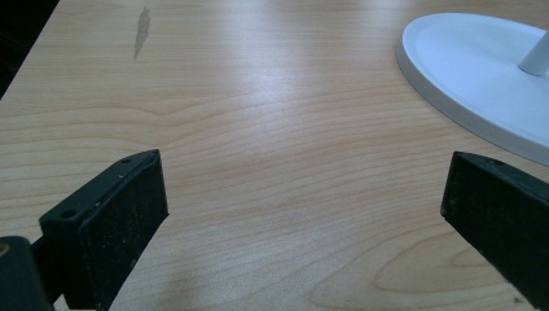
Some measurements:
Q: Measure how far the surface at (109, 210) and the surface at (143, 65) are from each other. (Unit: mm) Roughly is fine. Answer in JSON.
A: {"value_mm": 169}
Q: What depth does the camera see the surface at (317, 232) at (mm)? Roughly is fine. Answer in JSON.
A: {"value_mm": 127}
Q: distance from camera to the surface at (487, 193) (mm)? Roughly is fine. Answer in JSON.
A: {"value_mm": 75}
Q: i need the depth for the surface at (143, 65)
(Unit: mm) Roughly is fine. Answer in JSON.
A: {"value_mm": 200}
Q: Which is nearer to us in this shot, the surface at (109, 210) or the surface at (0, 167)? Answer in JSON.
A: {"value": "surface at (109, 210)"}
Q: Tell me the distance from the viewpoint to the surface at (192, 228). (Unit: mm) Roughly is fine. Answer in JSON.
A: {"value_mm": 123}
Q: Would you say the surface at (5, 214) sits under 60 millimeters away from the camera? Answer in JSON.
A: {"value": false}
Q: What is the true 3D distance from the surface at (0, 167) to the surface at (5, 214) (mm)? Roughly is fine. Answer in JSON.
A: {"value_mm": 30}
